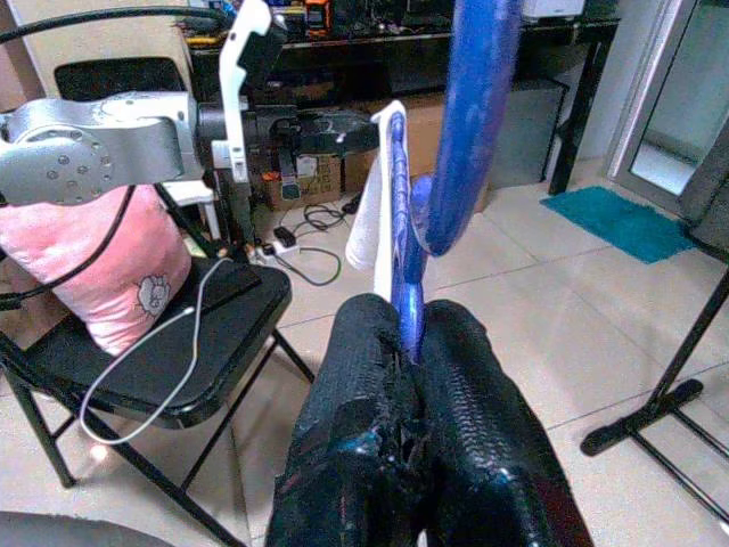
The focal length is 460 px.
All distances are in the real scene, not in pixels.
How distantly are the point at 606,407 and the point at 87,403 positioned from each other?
1.113 meters

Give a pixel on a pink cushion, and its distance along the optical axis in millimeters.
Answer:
(104, 286), 758 millimeters

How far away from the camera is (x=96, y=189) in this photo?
12.36 inches

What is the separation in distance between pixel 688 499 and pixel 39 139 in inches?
47.25

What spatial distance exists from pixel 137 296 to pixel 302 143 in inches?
24.01

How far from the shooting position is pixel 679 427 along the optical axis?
1048 mm

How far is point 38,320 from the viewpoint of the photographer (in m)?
0.931

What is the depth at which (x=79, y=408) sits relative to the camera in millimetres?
766

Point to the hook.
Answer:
(473, 103)

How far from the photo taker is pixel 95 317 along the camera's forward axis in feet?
2.561

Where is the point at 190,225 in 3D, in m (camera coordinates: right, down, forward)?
(-0.371, -0.097, 0.995)

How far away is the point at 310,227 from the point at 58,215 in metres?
1.159

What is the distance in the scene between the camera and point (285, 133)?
333 millimetres

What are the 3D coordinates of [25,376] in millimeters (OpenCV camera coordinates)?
(-551, 176, 750)

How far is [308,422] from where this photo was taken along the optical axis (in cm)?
6.3

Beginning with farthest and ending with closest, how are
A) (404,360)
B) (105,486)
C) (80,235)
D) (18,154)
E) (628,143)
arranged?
(628,143), (105,486), (80,235), (18,154), (404,360)

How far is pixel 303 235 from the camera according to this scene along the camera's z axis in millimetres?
1785

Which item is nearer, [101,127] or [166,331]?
[101,127]

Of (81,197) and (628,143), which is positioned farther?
(628,143)
